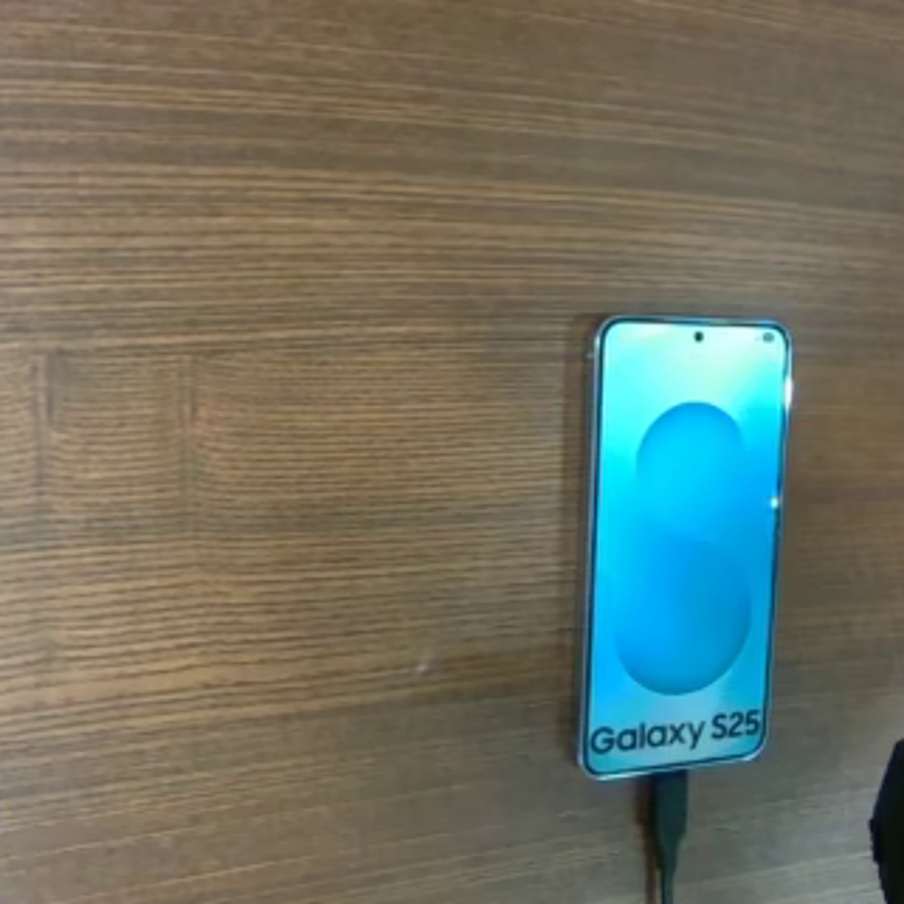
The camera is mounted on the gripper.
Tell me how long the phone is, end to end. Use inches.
5.7 inches
